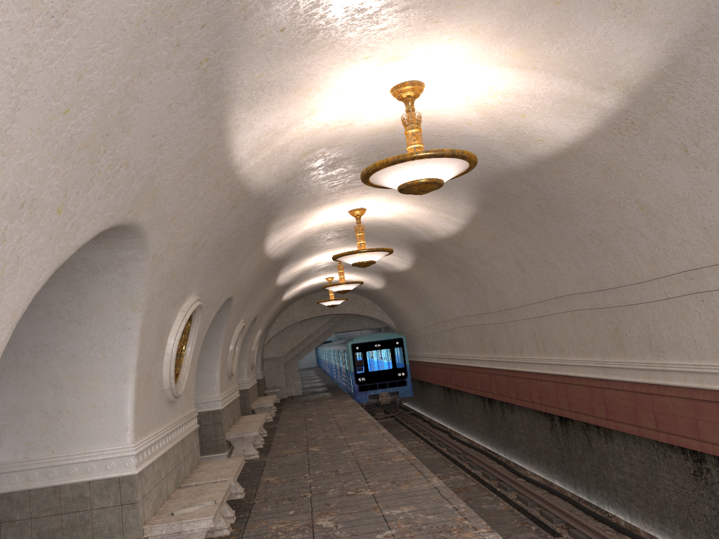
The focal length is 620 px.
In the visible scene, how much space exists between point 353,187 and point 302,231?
2160 mm

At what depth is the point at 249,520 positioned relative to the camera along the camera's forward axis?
7172mm

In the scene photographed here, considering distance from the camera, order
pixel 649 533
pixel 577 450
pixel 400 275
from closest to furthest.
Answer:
pixel 649 533
pixel 577 450
pixel 400 275

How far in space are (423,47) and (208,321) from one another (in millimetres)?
5558

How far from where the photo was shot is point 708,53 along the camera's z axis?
412 cm

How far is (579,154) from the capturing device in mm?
6149

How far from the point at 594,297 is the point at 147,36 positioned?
22.5 ft

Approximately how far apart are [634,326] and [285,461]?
620cm

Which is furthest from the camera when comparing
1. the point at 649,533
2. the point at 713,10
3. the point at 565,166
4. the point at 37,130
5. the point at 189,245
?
the point at 649,533

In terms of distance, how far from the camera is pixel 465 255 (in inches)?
451

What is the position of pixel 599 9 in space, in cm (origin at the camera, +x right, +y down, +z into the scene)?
(159, -172, 411)

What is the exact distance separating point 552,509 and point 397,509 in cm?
346

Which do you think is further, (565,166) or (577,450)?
(577,450)

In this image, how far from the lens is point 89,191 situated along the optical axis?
3327mm

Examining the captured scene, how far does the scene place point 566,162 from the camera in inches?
253

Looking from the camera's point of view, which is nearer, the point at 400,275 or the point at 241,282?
the point at 241,282

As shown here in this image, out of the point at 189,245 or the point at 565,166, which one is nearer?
the point at 189,245

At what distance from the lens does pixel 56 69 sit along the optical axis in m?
2.46

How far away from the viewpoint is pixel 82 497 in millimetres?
5373

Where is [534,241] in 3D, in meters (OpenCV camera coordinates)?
(2.46, -0.40, 8.74)

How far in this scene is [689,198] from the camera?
5.53 m

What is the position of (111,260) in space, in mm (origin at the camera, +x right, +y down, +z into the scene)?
(-1939, -74, 4865)

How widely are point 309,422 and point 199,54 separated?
532 inches
